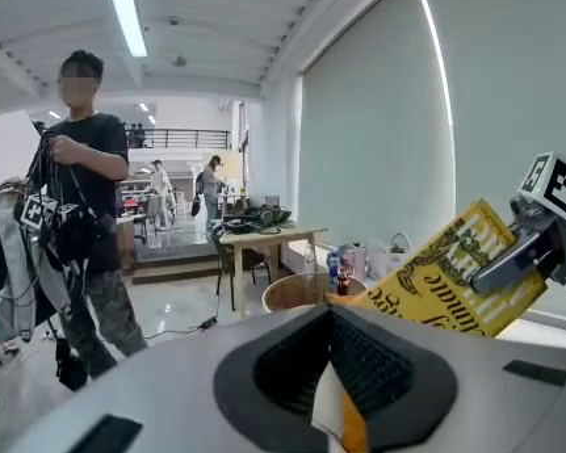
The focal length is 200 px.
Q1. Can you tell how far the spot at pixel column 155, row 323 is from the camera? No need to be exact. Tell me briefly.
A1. About 5 feet.

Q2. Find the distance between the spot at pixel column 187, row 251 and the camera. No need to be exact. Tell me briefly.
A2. I'd estimate 10 feet.

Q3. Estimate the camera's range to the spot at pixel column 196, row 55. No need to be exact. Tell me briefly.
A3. Close to 7 feet.

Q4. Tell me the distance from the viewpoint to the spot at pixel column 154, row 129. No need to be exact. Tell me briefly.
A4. It's about 12 feet away.

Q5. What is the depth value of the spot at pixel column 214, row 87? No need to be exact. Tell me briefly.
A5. Roughly 9 feet.

